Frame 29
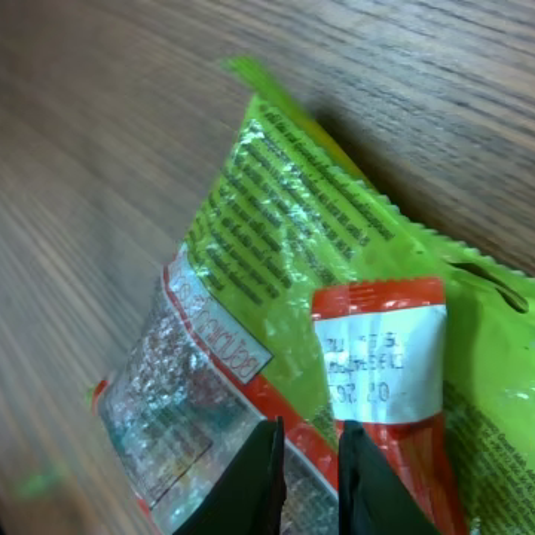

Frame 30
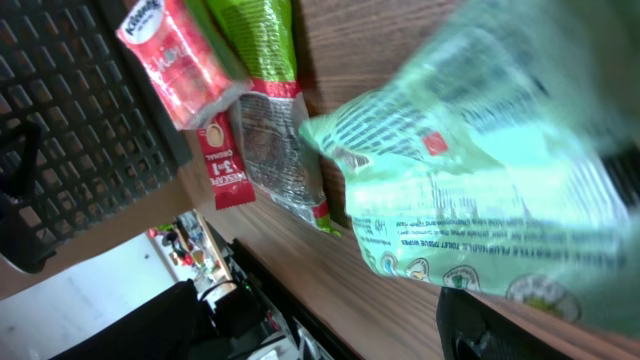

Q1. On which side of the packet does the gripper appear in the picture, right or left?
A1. right

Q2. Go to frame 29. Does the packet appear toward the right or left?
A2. right

